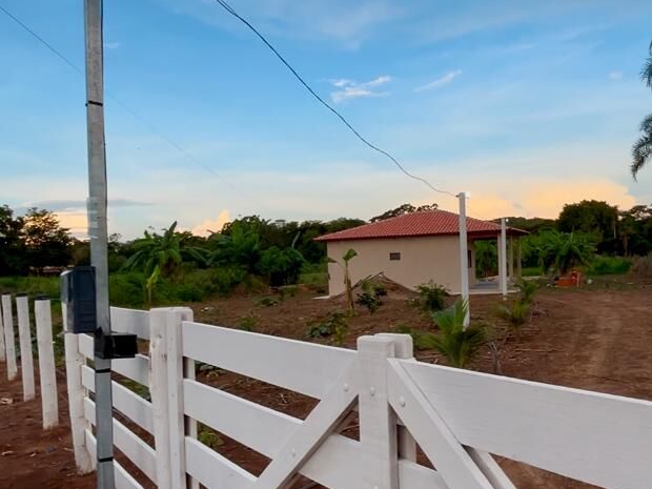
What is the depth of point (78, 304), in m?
3.158
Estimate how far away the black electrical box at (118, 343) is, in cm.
326.8
